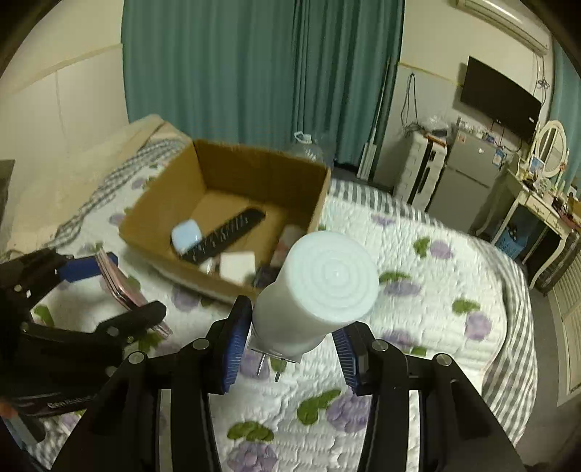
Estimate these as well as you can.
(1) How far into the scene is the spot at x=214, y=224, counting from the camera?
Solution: Around 350 mm.
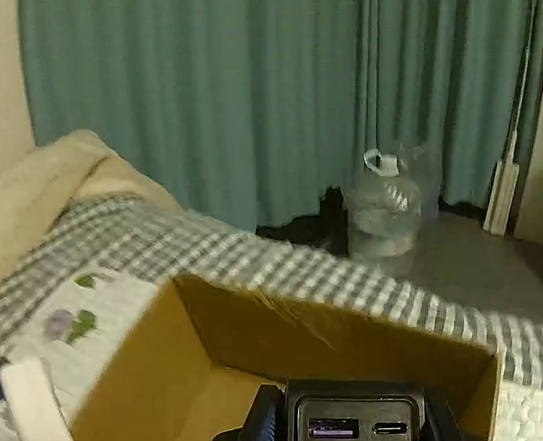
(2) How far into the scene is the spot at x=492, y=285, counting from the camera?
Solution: Around 1501 mm.
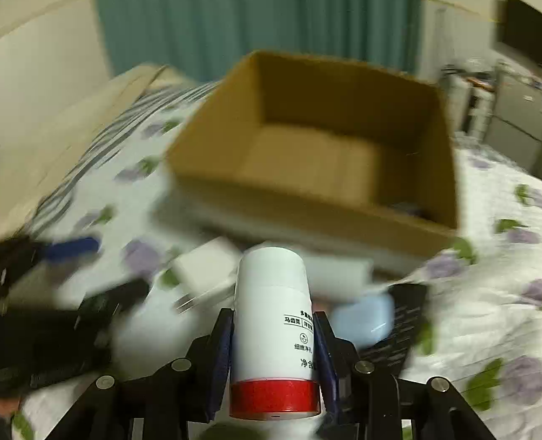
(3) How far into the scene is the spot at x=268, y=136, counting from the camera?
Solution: Around 331 mm.
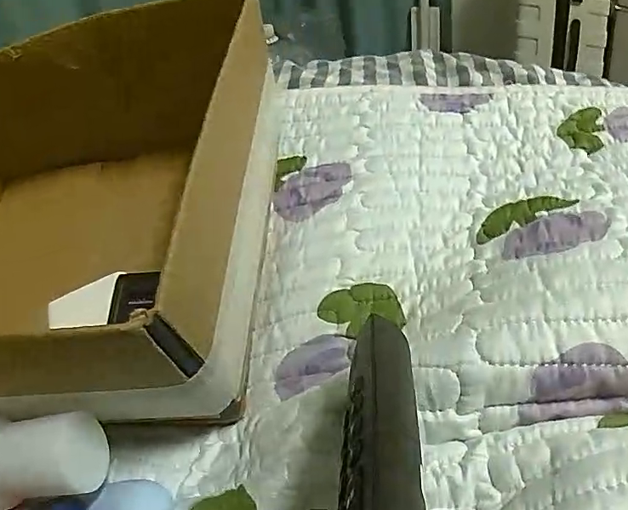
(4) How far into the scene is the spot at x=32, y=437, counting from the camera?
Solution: Around 175 mm.
